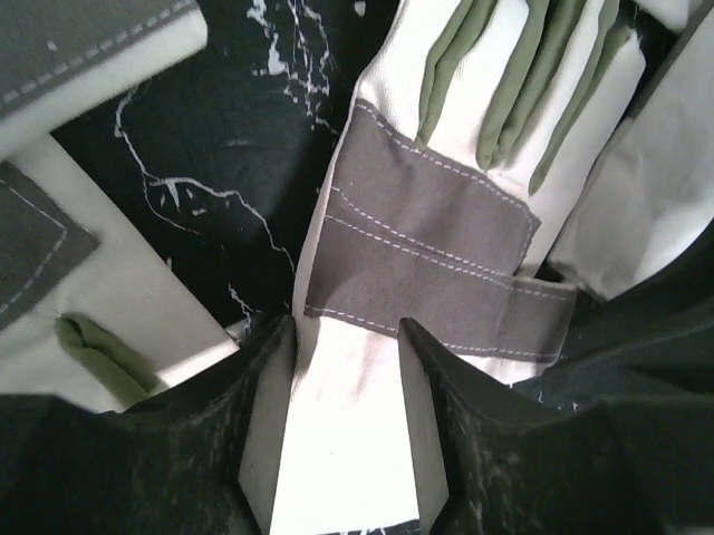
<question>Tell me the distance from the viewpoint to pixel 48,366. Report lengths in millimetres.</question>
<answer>Estimated at 121 mm.</answer>
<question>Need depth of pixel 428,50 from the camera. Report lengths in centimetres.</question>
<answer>It's about 15.7 cm away.</answer>
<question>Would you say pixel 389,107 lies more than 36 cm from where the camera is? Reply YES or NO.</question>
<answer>NO</answer>
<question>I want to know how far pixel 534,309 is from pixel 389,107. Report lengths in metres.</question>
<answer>Straight line: 0.125 m.</answer>
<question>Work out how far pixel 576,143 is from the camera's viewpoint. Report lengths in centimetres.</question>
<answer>Close to 21.0 cm.</answer>
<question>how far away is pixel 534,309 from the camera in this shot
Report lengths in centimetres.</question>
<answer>21.6 cm.</answer>
